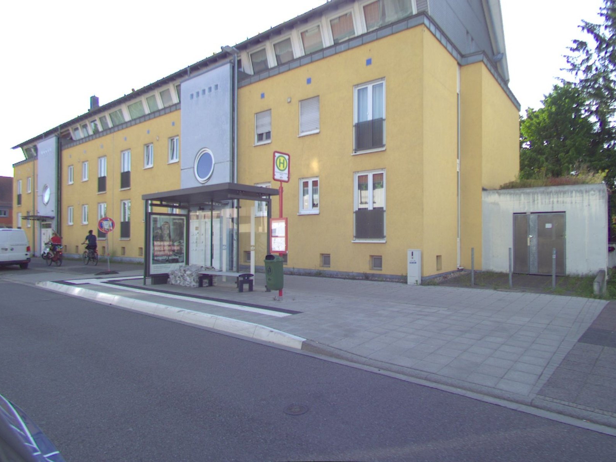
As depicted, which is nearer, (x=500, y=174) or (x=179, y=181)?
(x=500, y=174)

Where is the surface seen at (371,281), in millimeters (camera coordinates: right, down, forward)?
(1908, 1464, 11430)

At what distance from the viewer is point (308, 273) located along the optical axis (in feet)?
44.7

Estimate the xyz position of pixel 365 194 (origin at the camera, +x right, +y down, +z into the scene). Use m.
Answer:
(1.90, -1.17, 12.53)

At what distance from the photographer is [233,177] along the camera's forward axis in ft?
53.0

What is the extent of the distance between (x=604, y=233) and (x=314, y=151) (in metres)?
9.33

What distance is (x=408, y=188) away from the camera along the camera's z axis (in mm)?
11211

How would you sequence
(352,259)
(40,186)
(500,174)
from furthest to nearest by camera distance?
(40,186), (500,174), (352,259)

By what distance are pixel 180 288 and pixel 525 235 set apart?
10908mm

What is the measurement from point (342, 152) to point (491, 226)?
569cm

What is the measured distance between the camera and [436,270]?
1153 centimetres

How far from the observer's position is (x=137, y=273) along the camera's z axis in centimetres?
1564

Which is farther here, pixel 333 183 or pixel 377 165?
pixel 333 183

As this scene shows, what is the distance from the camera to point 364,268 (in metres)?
12.2

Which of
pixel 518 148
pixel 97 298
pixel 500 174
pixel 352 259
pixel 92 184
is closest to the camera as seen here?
pixel 97 298

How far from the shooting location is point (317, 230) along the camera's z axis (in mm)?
13376

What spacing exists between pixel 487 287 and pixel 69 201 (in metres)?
27.8

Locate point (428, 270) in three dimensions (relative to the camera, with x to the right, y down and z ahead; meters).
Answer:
(3.53, 1.12, 11.07)

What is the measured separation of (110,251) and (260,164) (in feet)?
43.6

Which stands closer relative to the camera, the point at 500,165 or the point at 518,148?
the point at 500,165

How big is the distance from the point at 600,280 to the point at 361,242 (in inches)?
255

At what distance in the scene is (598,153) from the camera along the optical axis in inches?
843

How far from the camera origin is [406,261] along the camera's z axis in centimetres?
1122
